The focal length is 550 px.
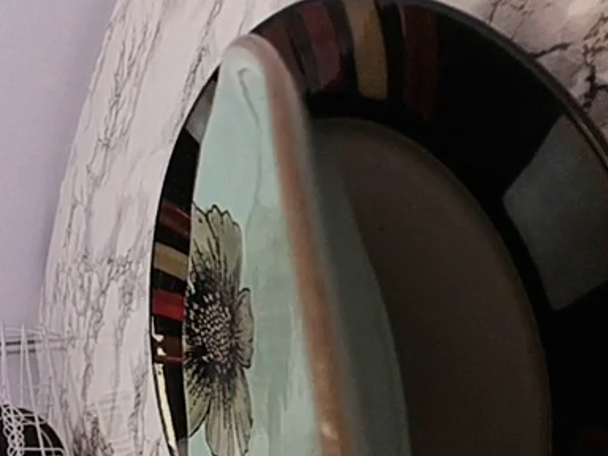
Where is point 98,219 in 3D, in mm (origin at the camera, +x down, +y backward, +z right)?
(-8, -447, -176)

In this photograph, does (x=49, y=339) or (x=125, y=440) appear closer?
(x=125, y=440)

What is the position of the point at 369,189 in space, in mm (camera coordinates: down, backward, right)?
(-10, -138, 17)

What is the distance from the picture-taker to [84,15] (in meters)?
0.453

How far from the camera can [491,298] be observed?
108mm

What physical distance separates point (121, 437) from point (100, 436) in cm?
9.1

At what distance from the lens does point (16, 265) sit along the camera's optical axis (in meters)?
0.779

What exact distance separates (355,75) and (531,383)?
0.085 metres

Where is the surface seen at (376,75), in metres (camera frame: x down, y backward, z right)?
(-0.037, -0.128, 0.017)

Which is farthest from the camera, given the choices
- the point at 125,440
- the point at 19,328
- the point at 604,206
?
the point at 19,328

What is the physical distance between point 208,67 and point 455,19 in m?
0.181

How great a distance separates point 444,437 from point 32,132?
577mm

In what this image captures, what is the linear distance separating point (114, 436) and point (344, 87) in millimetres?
412

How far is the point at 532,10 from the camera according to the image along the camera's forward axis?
0.113 m

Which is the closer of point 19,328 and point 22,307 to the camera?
point 22,307

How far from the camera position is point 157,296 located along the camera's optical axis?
0.235 m

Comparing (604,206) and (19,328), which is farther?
(19,328)

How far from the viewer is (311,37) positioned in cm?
14.3

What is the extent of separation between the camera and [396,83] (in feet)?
0.402

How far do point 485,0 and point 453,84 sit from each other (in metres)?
0.038

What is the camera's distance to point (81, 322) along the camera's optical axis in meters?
0.529

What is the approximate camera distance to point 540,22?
11.1 cm

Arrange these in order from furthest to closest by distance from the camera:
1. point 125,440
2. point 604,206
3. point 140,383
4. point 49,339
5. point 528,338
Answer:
point 49,339
point 125,440
point 140,383
point 528,338
point 604,206
